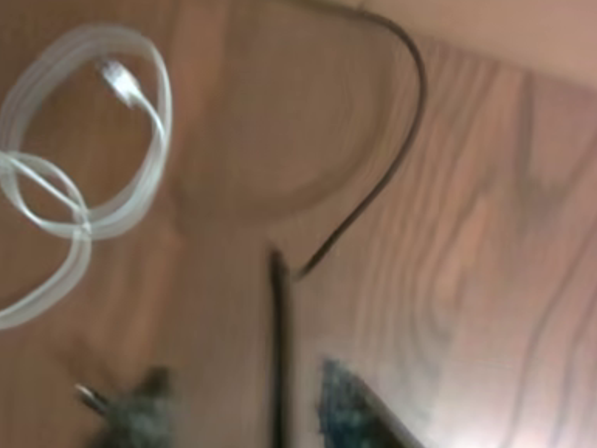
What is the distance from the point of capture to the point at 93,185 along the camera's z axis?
32.6cm

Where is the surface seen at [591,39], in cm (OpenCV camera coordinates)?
(17.5, -11.1, 33.0)

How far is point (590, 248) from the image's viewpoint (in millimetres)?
357

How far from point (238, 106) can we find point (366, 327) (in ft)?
0.563

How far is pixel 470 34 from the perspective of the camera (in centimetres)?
35.1

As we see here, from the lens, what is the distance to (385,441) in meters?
0.067

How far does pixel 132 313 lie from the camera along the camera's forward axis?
31.5cm

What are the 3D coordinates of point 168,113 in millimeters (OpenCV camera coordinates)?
(-90, -76, 340)

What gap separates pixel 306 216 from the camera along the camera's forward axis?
0.339m

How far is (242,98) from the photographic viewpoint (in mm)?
347

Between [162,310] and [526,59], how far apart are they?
29.7cm

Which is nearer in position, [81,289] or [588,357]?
[81,289]

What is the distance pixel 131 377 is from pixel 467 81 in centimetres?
30.3

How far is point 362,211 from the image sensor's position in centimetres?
34.3

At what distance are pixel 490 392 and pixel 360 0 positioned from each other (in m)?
0.268

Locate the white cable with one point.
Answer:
[10,180]

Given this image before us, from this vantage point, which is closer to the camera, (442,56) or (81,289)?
(81,289)
